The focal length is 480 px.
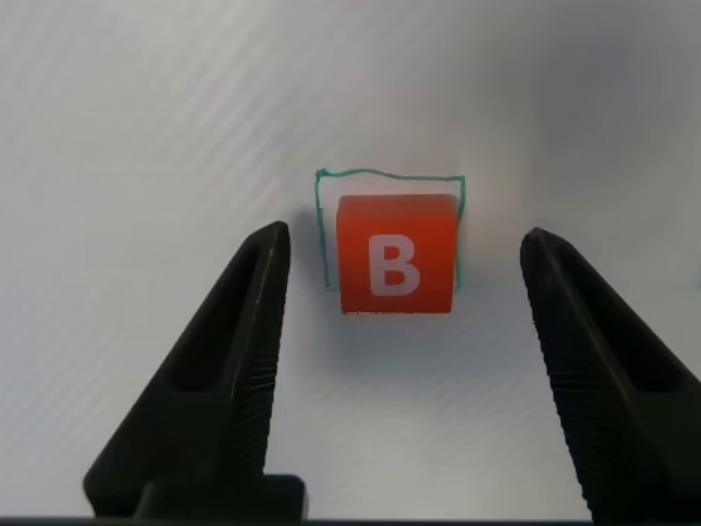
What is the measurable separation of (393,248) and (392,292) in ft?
0.042

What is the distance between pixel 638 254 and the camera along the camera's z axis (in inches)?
5.35

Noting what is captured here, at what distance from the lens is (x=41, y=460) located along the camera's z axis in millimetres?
185

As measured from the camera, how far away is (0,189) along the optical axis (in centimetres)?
13.6

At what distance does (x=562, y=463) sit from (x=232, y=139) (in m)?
0.160

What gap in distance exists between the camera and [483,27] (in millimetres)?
111

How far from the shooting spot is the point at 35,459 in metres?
0.186

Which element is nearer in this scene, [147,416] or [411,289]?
[147,416]

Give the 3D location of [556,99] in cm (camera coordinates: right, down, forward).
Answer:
(5.1, -4.1, 11.8)

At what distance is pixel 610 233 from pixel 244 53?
109 millimetres

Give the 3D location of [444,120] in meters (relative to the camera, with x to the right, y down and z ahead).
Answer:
(0.024, -0.036, 0.121)

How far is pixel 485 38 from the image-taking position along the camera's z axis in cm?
11.2

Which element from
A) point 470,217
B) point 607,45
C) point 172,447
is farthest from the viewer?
point 470,217

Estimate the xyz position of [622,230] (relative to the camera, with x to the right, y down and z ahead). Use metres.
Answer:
(0.076, -0.009, 0.133)

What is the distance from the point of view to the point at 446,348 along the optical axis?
154mm

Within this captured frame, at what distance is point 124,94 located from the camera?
122 mm

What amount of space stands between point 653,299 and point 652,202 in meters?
0.032

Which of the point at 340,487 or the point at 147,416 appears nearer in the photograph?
the point at 147,416

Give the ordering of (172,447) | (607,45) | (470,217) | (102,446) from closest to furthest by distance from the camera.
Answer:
(172,447) < (607,45) < (470,217) < (102,446)

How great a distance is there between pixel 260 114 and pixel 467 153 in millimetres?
54

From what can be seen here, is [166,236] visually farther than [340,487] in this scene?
No

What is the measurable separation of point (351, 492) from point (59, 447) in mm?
111

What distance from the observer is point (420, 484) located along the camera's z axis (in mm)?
183
